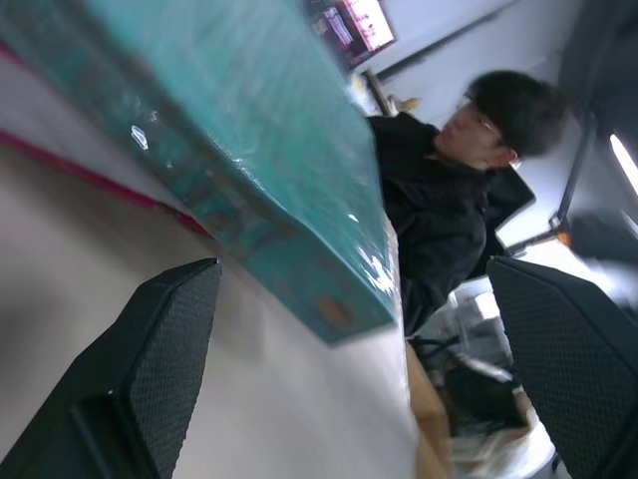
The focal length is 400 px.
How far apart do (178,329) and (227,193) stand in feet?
0.17

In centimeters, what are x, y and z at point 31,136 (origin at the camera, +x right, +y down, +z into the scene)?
(-8.4, -3.1, 11.3)

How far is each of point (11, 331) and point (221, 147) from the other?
6.7 cm

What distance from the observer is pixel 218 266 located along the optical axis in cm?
10.2

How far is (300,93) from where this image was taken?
188 mm

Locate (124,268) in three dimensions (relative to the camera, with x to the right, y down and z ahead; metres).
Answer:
(-0.063, 0.009, 0.126)

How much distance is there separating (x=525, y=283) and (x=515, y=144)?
90.1 centimetres

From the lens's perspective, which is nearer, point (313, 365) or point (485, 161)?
point (313, 365)

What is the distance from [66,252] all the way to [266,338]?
98mm

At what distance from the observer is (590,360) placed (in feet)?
0.21

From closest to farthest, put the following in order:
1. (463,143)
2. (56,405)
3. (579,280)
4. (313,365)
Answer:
(56,405) < (579,280) < (313,365) < (463,143)

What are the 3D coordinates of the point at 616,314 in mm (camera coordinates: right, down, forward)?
(51, 13, 67)

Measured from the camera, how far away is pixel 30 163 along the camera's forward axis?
115 mm

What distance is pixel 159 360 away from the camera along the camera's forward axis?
6.5 centimetres

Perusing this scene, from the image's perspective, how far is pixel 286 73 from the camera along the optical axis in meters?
0.18

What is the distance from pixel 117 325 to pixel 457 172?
3.101 feet

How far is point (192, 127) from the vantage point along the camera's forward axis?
10.3cm

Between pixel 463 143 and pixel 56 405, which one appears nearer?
pixel 56 405

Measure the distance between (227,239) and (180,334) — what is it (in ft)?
0.19

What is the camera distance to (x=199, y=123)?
0.340 ft

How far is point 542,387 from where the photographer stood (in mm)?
78

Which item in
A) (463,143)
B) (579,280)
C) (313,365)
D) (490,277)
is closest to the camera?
(579,280)

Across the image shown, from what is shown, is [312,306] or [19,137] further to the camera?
[312,306]
